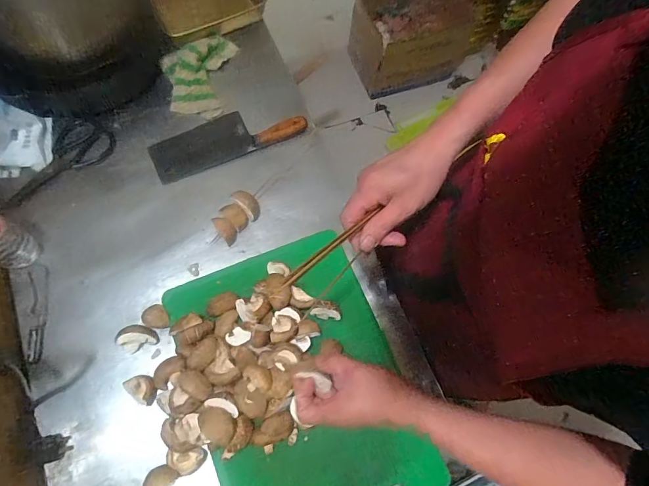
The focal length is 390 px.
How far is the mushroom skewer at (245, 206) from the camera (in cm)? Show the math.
Endpoints: (290, 166), (226, 244)
Actual size ≈ 19.8 cm
Size in the image = √((290 − 226)² + (244 − 166)²) = 101 px
Depth = focal length × actual size / size in the image = 390 × 19.8 / 101 = 76.5 cm
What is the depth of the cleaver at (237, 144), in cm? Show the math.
Endpoints: (157, 174), (305, 117)
Actual size ≈ 33.1 cm
Size in the image = √((305 − 157)² + (174 − 117)²) = 159 px
Depth = focal length × actual size / size in the image = 390 × 33.1 / 159 = 81.2 cm
